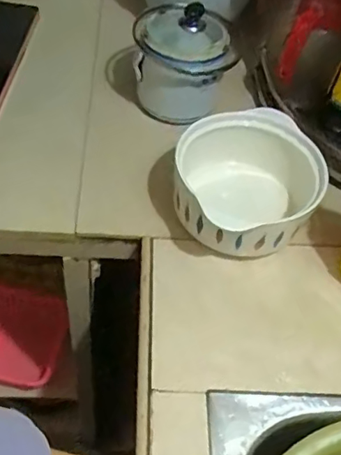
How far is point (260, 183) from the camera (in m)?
0.560
